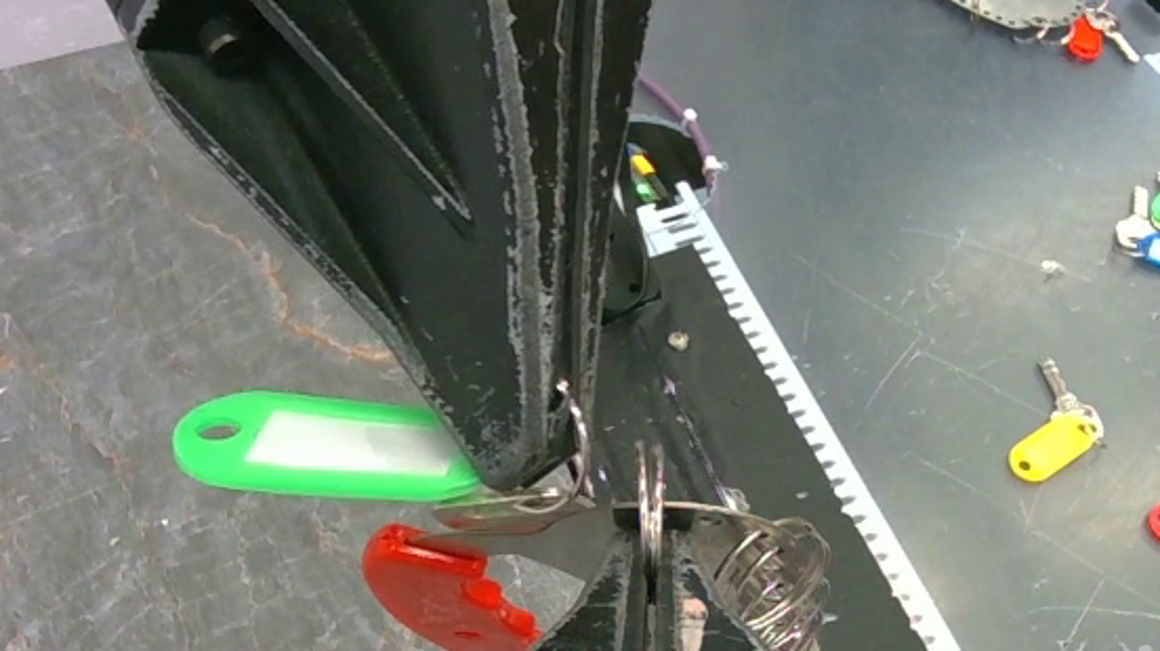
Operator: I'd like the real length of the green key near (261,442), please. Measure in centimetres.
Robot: About 4.3 cm, I think.
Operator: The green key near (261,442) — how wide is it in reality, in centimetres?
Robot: I'd say 1.4 cm.
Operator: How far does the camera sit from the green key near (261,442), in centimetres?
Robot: 13.2 cm, roughly.
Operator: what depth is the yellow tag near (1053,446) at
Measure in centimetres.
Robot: Its depth is about 45.4 cm.
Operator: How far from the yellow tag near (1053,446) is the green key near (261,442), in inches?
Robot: Close to 16.2 in.
